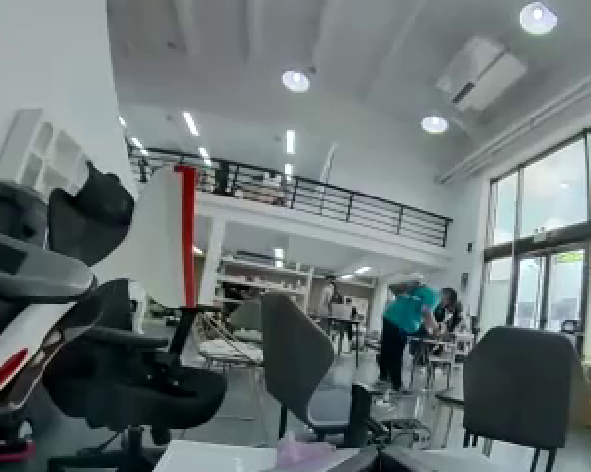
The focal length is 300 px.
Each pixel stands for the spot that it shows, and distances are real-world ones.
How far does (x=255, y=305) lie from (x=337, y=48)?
5061 mm

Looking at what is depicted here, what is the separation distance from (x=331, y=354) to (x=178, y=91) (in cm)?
668.0

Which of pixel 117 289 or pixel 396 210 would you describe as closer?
pixel 117 289

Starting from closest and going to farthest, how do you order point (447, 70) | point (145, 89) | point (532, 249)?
1. point (532, 249)
2. point (447, 70)
3. point (145, 89)

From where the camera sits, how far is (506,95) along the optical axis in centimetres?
449.7

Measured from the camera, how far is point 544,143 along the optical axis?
386.1 centimetres

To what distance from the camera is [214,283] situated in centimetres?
591.7

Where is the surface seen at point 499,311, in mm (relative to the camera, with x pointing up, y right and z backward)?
(-1207, 3496, -4242)

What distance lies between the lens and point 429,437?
1.363 metres

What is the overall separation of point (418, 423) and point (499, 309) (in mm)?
3934

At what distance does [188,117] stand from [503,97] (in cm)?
613.9

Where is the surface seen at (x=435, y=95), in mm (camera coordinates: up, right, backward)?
(2872, 2550, -5337)

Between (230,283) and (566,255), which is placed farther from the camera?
(230,283)

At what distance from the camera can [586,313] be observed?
8.305 ft

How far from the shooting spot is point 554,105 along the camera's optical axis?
344.7 cm

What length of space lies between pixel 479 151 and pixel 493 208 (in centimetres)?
119.3

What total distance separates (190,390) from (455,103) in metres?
5.464

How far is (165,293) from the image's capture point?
0.737 ft

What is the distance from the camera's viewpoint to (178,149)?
6.775m

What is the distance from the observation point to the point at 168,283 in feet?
0.728

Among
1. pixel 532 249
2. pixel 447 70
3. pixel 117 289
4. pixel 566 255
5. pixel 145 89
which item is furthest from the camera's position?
pixel 145 89

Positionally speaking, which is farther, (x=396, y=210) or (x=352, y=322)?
(x=396, y=210)

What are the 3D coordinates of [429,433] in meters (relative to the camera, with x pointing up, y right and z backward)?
(-1.172, 0.755, -1.387)
